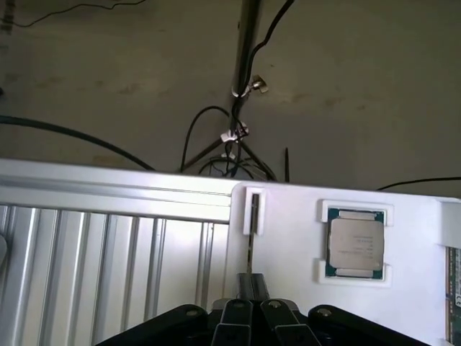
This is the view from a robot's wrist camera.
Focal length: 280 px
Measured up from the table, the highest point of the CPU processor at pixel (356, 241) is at 2.3 cm.
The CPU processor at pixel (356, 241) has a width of 4.4 cm.
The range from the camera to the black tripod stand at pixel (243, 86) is 39.1 cm.
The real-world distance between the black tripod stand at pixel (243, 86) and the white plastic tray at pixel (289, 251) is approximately 24.8 cm.
